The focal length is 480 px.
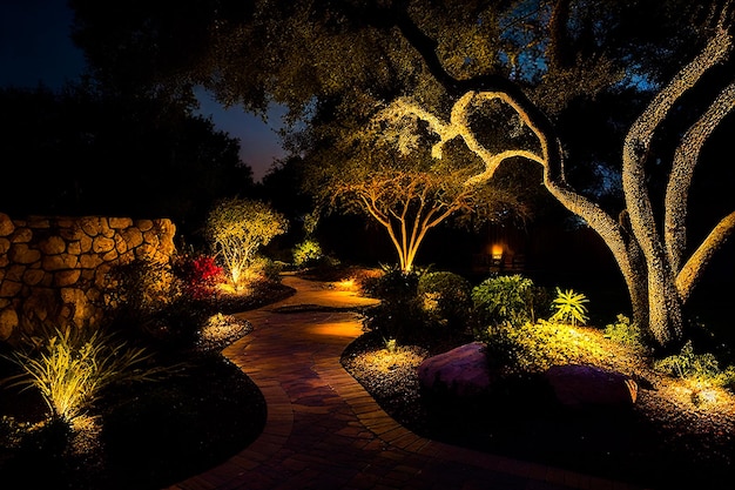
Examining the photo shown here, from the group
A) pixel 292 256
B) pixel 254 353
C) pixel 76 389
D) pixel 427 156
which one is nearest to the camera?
pixel 76 389

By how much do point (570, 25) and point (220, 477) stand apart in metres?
10.3

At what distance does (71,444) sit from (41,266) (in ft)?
13.7

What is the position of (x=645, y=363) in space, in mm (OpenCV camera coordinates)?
(3380, 1443, 5809)

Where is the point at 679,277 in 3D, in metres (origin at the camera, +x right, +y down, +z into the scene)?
(4.07, 0.43, 6.23)

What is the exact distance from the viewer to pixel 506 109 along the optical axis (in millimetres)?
10336

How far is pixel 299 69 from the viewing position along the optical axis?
873cm

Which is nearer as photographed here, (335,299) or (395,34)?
(395,34)

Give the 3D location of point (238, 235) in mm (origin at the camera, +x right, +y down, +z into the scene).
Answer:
(-3812, -278, 14148)

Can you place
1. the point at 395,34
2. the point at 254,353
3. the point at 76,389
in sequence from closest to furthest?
the point at 76,389 → the point at 254,353 → the point at 395,34

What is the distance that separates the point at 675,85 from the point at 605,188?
12765 mm

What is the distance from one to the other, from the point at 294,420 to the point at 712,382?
4.34 metres

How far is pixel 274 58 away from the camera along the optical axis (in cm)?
770

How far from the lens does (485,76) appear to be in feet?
22.1

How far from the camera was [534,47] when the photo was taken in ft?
33.3

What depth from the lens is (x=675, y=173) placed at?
245 inches

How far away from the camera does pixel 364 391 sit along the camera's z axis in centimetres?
520

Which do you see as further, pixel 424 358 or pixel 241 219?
pixel 241 219

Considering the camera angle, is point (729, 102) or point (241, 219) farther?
point (241, 219)

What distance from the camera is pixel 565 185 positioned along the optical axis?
6.89 meters

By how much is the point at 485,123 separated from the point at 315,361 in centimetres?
723

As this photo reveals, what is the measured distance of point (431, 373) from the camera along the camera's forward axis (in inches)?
198

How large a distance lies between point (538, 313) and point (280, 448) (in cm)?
524
